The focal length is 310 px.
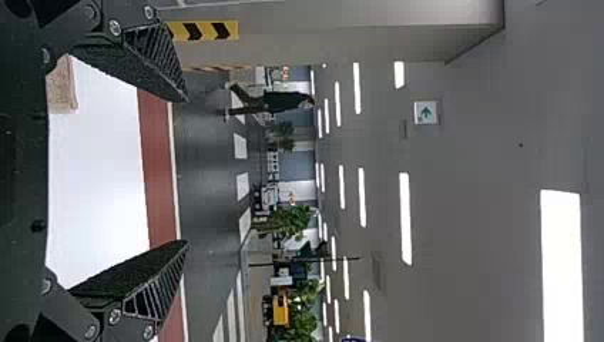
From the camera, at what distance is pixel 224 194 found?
5.256 m

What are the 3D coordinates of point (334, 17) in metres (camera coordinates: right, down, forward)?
(0.190, -1.056, 2.141)

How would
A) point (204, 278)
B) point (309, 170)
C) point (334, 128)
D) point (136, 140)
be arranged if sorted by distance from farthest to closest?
1. point (309, 170)
2. point (334, 128)
3. point (204, 278)
4. point (136, 140)

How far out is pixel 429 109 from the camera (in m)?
3.155

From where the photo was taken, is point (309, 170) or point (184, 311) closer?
point (184, 311)

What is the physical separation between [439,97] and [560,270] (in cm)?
194.6

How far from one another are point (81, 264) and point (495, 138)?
2690 millimetres

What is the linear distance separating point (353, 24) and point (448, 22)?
0.676 m

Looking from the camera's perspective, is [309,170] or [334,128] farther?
[309,170]

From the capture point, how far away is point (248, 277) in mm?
6857

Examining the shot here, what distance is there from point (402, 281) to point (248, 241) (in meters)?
4.010

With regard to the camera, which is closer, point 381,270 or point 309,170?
point 381,270

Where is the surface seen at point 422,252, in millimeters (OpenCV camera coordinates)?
(1449, 1043, 3861)

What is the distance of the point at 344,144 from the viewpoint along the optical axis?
825.8cm

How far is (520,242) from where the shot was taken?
219.2cm

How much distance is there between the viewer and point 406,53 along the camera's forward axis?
271.4 centimetres

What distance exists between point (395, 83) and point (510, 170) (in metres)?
2.560

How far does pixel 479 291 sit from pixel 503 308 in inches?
11.84

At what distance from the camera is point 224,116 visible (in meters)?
5.601

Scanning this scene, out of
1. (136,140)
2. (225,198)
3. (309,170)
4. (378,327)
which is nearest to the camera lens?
(136,140)

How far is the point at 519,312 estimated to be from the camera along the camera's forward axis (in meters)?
2.240

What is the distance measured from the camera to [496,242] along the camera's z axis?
8.028ft

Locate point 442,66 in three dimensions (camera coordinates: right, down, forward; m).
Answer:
(1.372, -1.046, 3.112)
